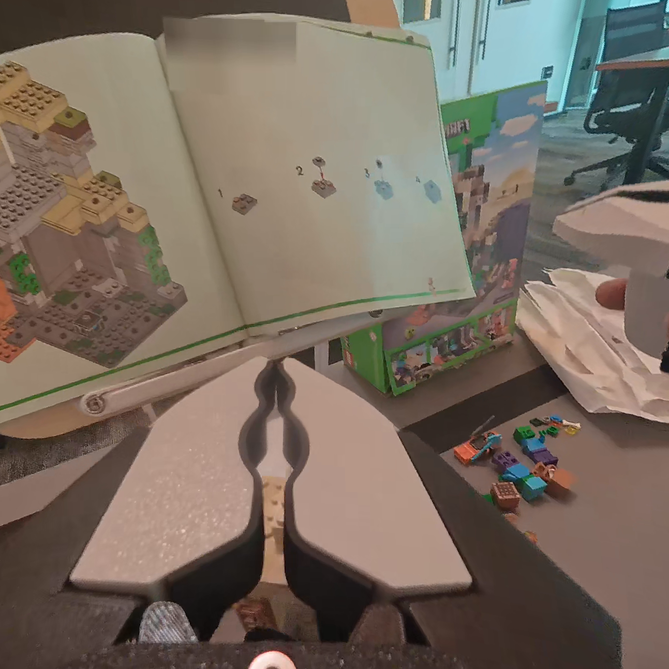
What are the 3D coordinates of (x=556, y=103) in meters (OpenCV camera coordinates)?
(2.555, -2.647, 5.852)

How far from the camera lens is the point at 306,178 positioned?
255 mm

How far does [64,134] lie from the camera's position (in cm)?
22.2

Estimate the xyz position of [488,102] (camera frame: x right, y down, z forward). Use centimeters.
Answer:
(12.6, -19.3, 41.5)

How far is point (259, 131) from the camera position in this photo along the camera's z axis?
0.251 m

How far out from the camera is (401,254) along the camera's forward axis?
0.287 metres

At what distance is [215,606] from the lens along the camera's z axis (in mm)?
64

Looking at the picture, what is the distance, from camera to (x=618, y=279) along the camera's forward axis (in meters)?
0.218

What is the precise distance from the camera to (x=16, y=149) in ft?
0.703

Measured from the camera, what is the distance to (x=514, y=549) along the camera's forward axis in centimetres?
7.0

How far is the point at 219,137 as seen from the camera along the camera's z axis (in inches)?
9.81

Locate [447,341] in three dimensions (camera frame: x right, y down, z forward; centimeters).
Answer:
(12.2, 1.5, 49.4)

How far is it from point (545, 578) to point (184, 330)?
22.1 centimetres

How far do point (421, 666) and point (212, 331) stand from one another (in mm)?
225
